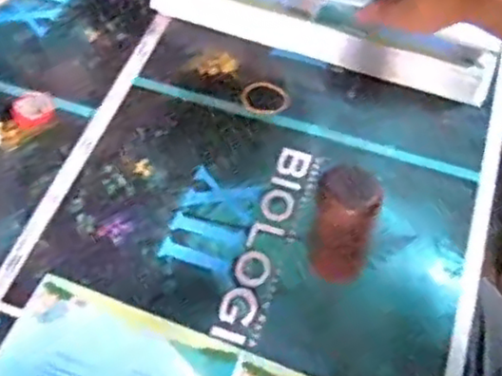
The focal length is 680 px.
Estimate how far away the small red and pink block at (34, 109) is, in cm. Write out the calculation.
Opposite edges: (9, 111), (55, 111)
Real span ≈ 3.9 cm
Span in pixels = 55 - 9 = 46 px
Depth = focal length · real span / span in pixels = 680 · 3.9 / 46 = 57.7 cm
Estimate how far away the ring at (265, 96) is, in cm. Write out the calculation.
Opposite edges: (240, 97), (289, 97)
Real span ≈ 4.2 cm
Span in pixels = 289 - 240 = 49 px
Depth = focal length · real span / span in pixels = 680 · 4.2 / 49 = 58.3 cm
